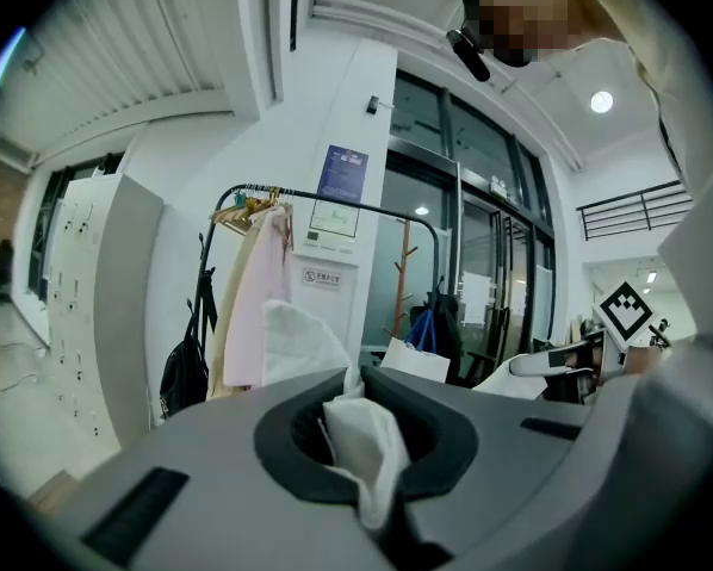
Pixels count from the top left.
Measured from the camera, the closer of the spot at column 384, row 335 and the spot at column 378, row 371 is the spot at column 378, row 371.
The scene depth at the spot at column 314, row 229 is 1.092 meters.
The spot at column 270, row 178 and the spot at column 378, row 371 sit about 1.345 meters from each other.
Measured from the camera, the spot at column 514, row 291 sits behind the spot at column 240, row 316 by 1.563 meters.
The distance from the camera to the spot at column 270, row 178 is 1.032 meters.
In the real scene, the spot at column 384, row 335 and the spot at column 514, row 291 are separated by 1.965 meters, point to point.
